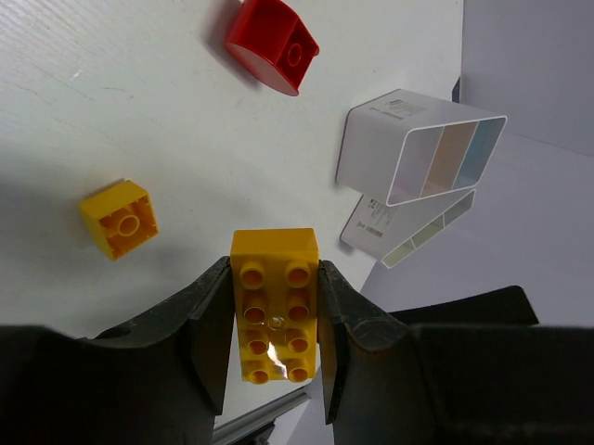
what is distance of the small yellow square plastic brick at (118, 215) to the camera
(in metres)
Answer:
About 0.196 metres.
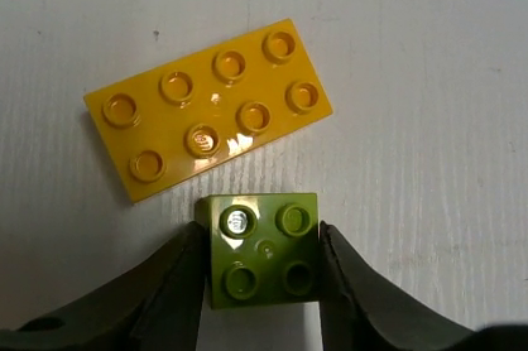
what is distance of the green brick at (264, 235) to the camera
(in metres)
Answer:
About 0.138 metres.
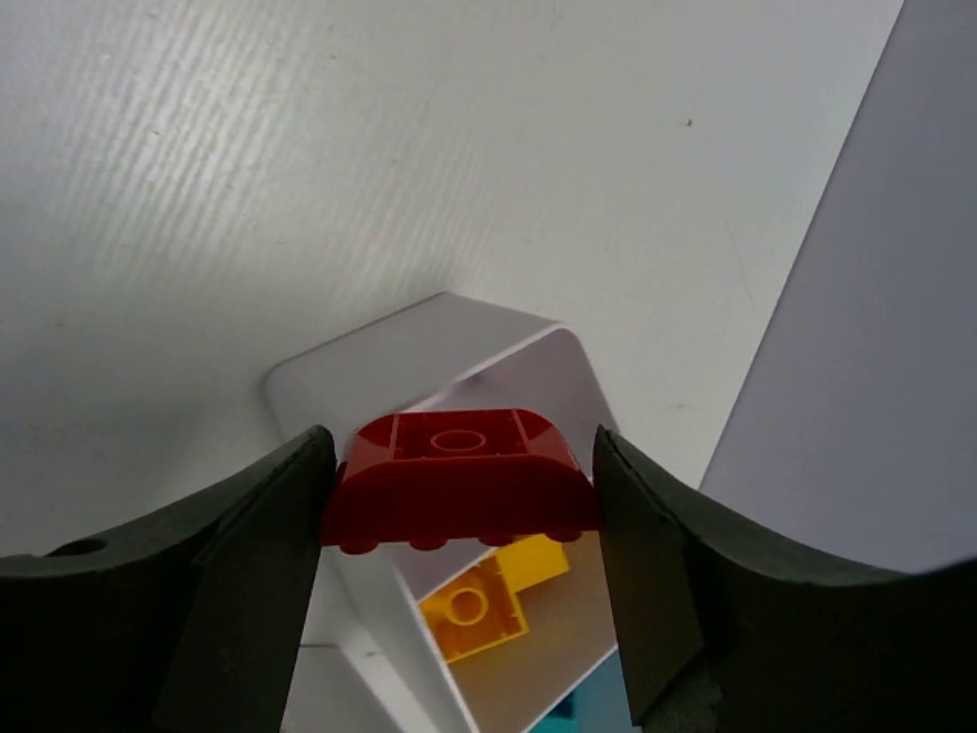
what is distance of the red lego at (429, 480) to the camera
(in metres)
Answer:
About 0.126 metres.
